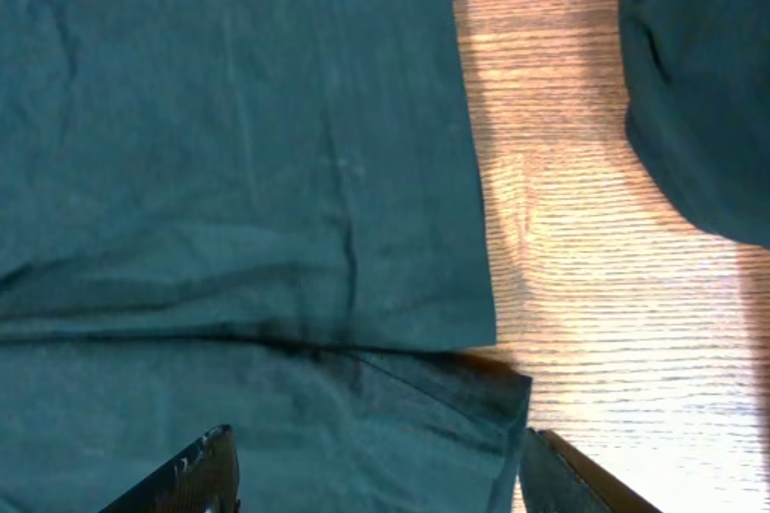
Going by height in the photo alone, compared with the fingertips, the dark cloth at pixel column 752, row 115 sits higher.
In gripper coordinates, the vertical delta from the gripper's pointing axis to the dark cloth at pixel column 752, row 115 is 5.2cm up.
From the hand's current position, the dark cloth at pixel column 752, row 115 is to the right.
